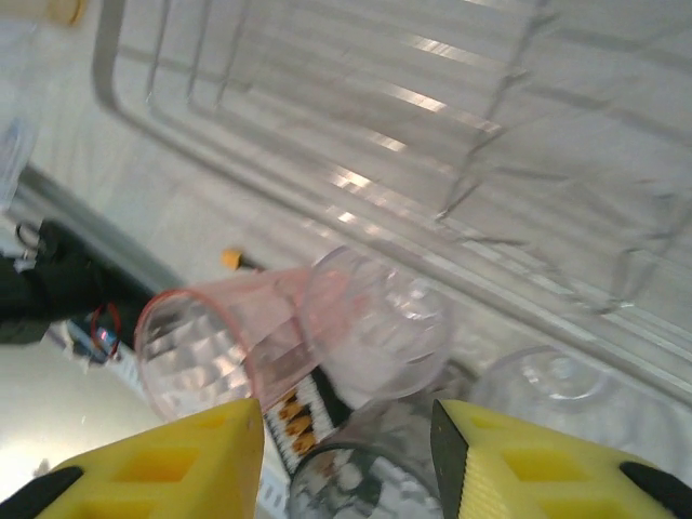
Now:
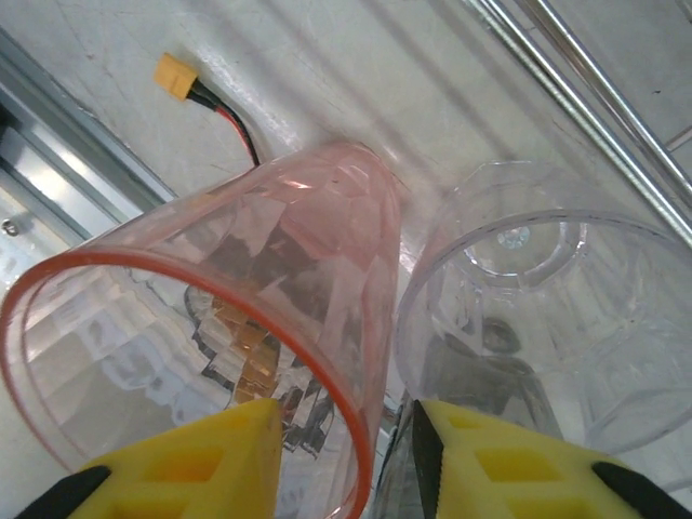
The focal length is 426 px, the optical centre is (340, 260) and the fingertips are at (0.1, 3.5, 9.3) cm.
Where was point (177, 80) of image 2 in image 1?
[230, 260]
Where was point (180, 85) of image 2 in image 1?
[232, 262]
